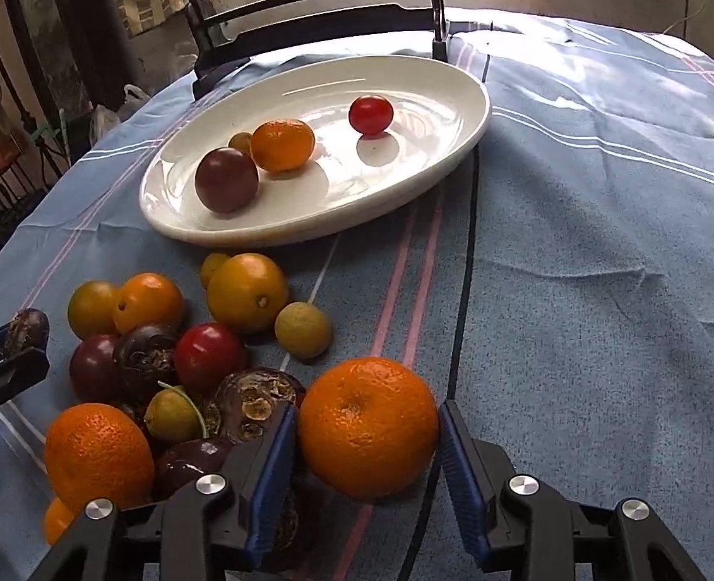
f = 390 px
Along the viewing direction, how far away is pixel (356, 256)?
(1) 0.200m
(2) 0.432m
1
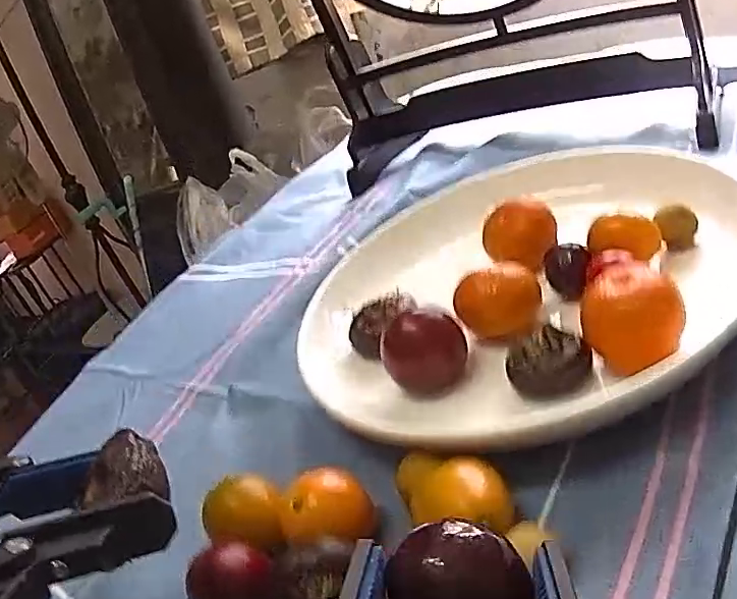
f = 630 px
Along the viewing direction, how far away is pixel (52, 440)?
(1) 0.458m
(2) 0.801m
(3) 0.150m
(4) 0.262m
1
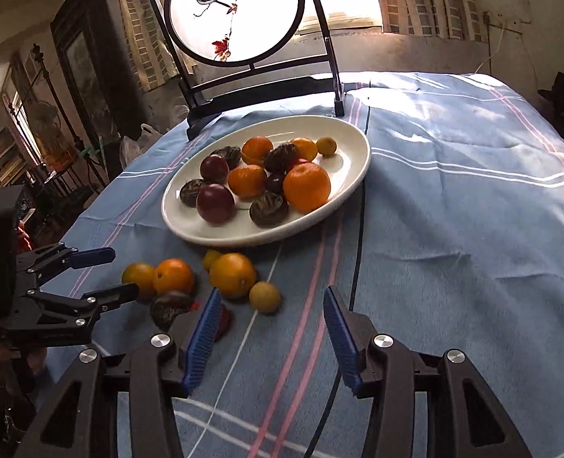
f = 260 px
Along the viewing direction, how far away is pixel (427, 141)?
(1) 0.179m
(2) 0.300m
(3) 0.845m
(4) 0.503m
2
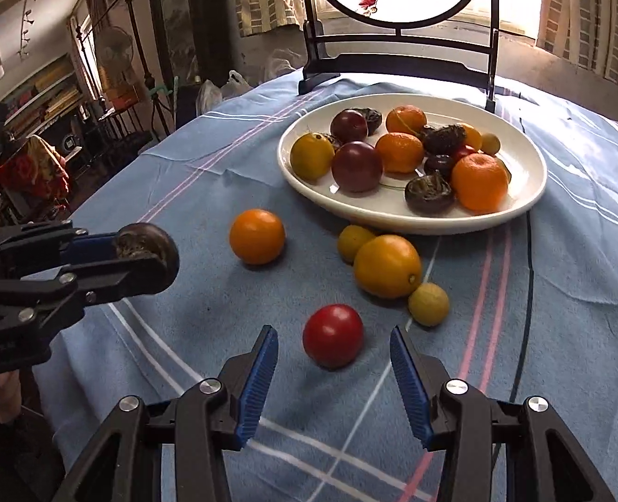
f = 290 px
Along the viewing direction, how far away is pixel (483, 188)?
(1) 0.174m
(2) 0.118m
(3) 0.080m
1
